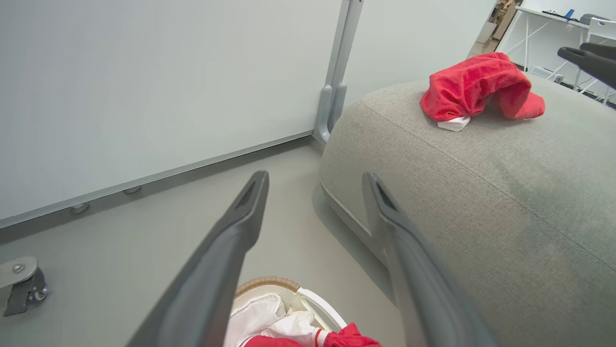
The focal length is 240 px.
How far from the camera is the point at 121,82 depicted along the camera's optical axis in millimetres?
389

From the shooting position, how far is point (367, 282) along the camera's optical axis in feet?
1.68

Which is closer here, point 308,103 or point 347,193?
point 347,193

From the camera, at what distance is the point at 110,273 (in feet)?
1.41

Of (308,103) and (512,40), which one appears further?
(512,40)

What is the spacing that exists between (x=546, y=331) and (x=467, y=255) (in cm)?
12.1

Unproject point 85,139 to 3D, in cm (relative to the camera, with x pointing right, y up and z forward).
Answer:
(-39.8, 4.9, 40.3)

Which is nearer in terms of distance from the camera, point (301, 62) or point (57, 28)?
point (57, 28)

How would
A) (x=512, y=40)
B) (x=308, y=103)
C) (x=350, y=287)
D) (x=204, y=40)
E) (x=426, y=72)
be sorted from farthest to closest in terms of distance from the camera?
(x=512, y=40), (x=426, y=72), (x=308, y=103), (x=350, y=287), (x=204, y=40)

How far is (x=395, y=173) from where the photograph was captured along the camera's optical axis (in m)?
0.39

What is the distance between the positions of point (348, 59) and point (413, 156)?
462 mm

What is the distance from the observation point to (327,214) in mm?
635

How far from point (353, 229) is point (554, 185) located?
0.34 meters

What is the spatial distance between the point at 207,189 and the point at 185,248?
174mm

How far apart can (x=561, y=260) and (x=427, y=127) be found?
23.5 cm

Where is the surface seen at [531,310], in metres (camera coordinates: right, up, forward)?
(0.282, -0.181, 0.281)

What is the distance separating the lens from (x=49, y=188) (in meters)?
0.41

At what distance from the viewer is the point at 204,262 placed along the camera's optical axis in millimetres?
65

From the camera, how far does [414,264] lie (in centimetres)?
6.6

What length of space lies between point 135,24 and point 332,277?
58.8cm

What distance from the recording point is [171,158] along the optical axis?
1.754 ft

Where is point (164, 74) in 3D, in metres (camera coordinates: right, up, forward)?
(-0.266, 0.170, 0.425)

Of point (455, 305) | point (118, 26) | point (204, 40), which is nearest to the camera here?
point (455, 305)
